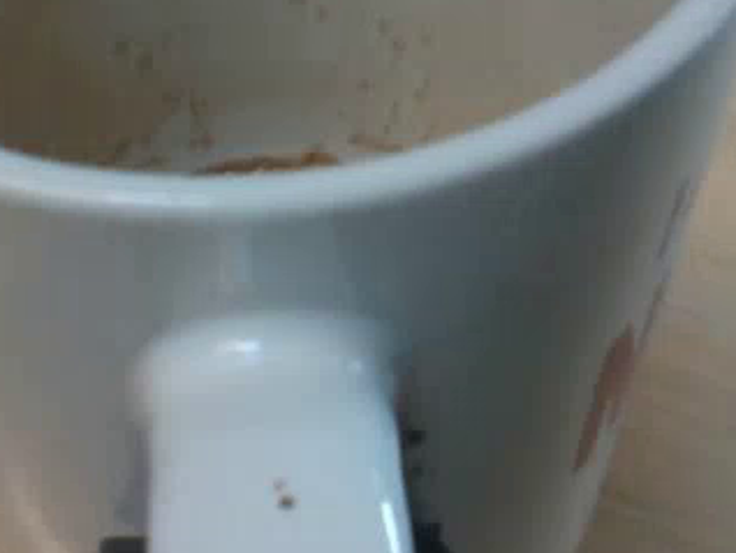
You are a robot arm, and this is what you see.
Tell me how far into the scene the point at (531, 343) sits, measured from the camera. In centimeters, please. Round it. 11 centimeters.
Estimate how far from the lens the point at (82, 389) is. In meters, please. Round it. 0.10 meters.
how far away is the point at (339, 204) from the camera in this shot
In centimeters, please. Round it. 9 centimeters.
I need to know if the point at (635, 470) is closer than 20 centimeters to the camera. Nope.
